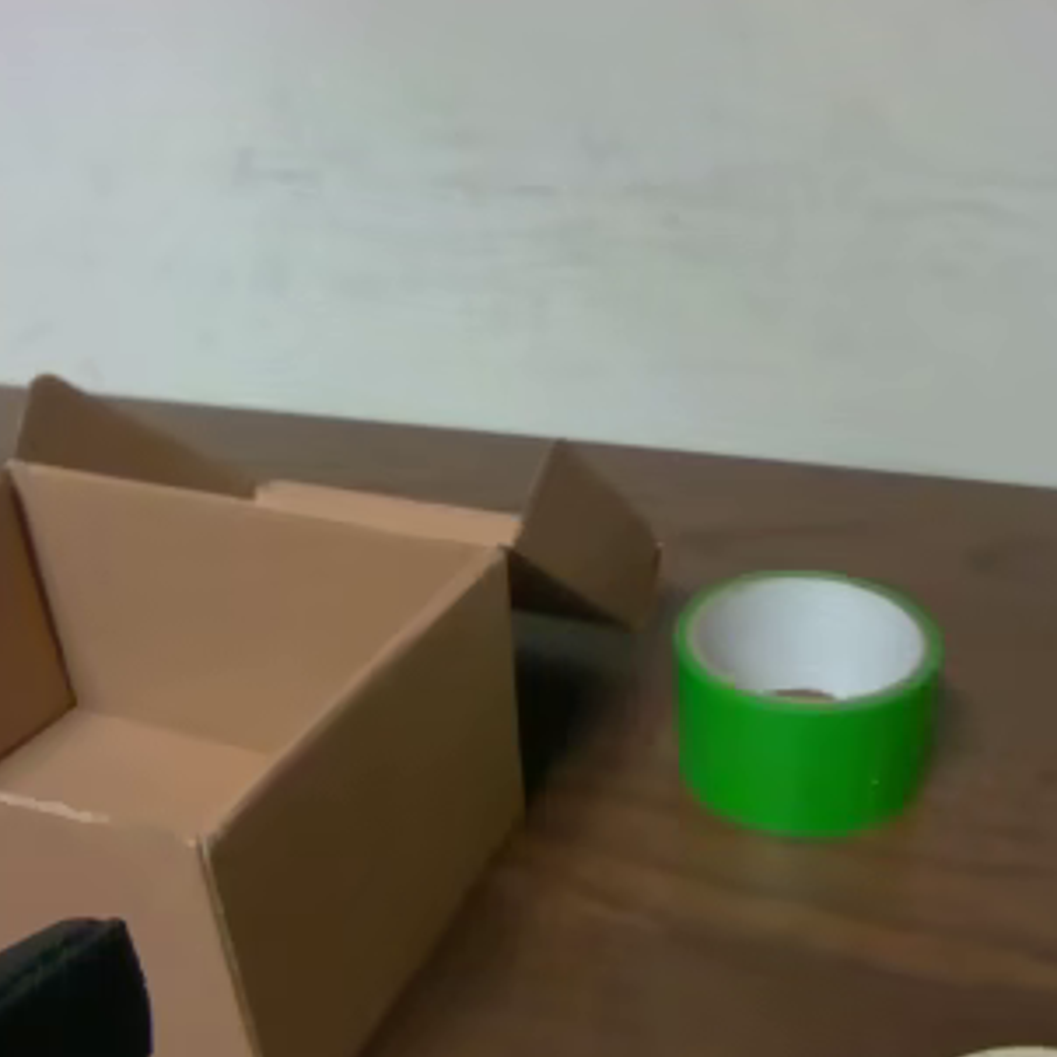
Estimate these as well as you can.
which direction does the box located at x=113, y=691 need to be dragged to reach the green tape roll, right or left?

right

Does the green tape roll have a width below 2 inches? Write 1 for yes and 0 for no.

0

